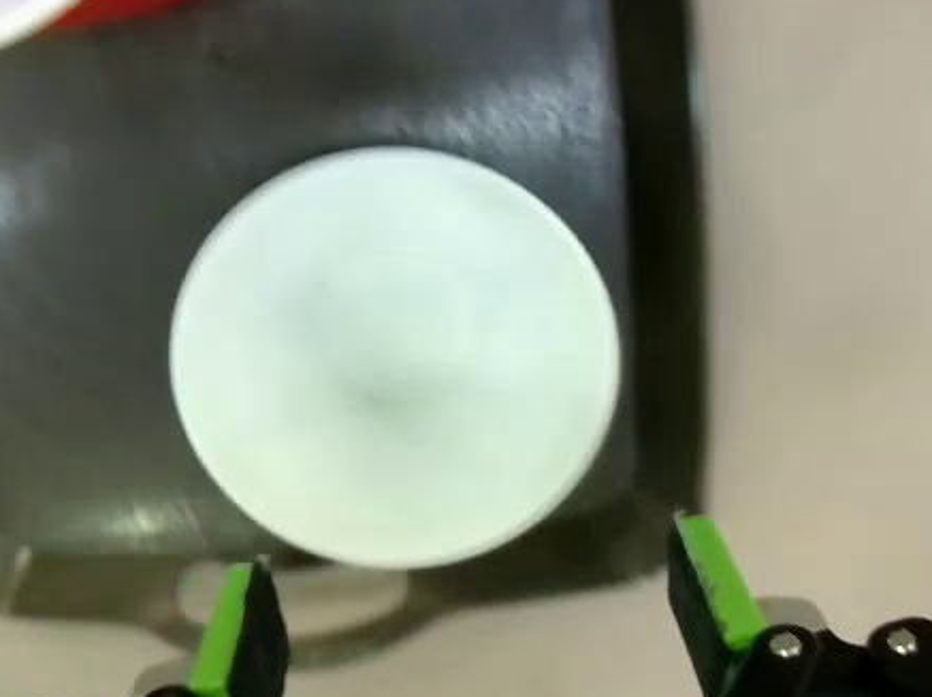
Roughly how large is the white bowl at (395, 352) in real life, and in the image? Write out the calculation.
Actual span ≈ 11.4 cm
Edges: (240, 204), (550, 513)
Span in pixels = √((550 - 240)² + (513 - 204)²) = 438 px
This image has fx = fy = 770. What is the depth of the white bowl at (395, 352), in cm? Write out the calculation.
Depth = focal length · actual span / span in pixels = 770 · 11.4 / 438 = 20.0 cm
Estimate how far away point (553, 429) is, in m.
0.197
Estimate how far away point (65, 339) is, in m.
0.242
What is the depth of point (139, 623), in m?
0.240
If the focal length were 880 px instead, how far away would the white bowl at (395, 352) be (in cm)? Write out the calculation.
Depth = focal length · actual span / span in pixels = 880 · 11.4 / 438 = 22.9 cm
